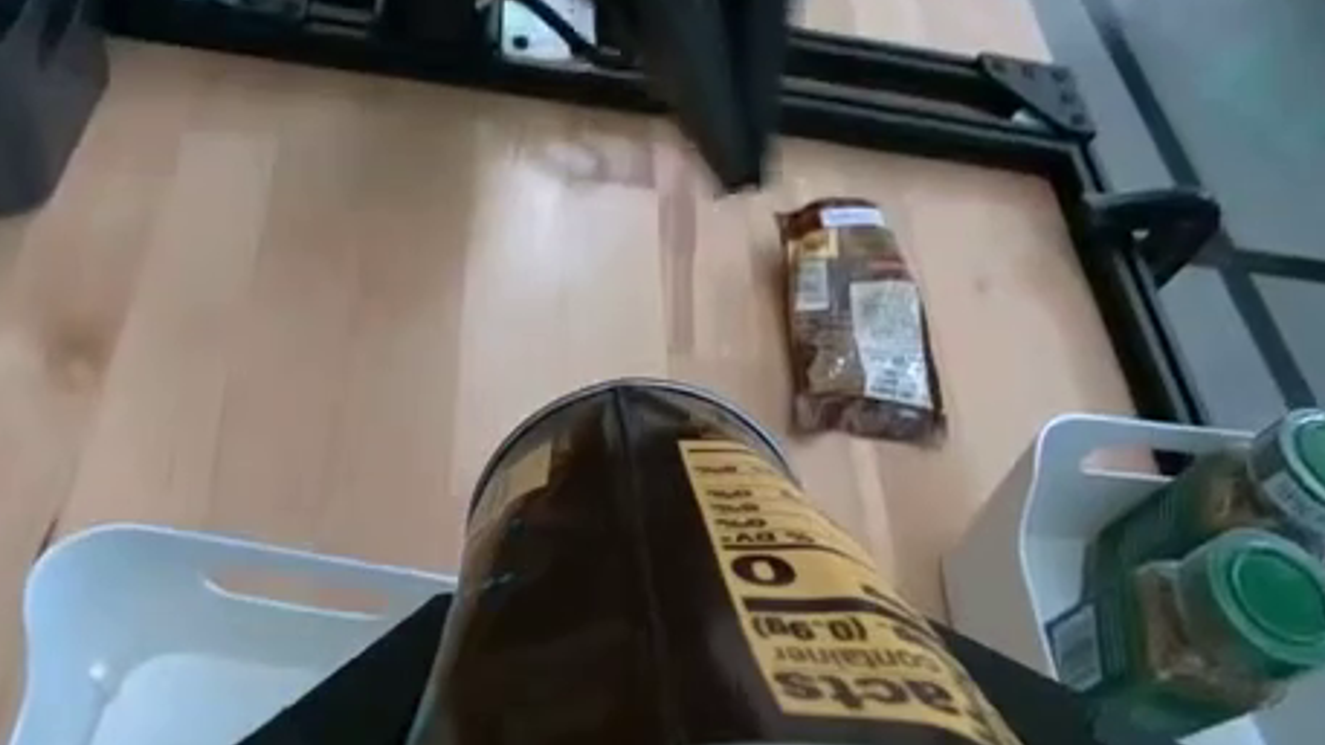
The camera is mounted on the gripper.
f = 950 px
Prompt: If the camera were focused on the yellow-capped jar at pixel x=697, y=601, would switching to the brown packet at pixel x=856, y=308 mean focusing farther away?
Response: yes

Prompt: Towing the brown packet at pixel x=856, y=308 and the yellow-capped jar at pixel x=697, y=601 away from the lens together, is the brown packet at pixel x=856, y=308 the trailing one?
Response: no

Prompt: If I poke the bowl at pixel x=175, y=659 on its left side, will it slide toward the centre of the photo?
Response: yes

